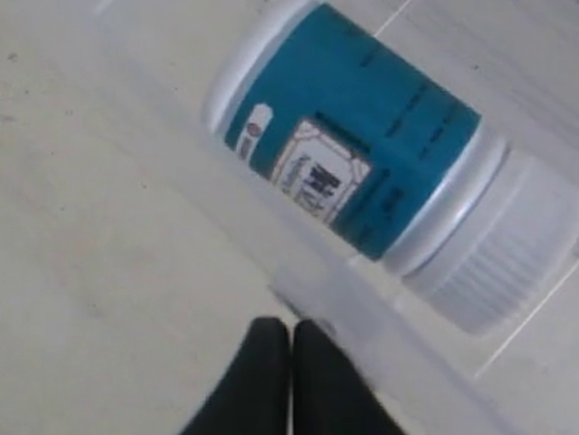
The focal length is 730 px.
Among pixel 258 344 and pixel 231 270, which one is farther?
pixel 231 270

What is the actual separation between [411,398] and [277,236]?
0.09 meters

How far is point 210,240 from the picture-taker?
0.32 metres

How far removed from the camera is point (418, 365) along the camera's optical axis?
312mm

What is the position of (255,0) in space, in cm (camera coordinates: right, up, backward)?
(-1.5, 9.8, -32.6)

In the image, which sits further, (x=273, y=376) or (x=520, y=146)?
(x=520, y=146)

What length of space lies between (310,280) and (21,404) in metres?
0.13

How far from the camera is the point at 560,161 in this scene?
0.32 metres

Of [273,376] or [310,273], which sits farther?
[310,273]

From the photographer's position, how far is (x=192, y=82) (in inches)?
12.70

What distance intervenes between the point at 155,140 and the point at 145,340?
84mm

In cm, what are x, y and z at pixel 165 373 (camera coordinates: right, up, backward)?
(-5.1, -6.3, -30.8)

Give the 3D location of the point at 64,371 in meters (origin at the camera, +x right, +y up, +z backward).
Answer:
(-0.091, -0.062, -0.306)

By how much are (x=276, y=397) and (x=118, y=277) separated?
9.07 inches

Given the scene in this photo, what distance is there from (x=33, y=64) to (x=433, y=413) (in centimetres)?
22.7

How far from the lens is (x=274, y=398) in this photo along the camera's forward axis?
0.09 metres

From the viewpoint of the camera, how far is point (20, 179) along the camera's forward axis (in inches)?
12.38

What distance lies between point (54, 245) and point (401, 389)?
157 millimetres

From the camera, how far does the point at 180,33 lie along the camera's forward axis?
0.33m

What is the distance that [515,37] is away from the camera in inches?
12.76

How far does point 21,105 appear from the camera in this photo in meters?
0.32
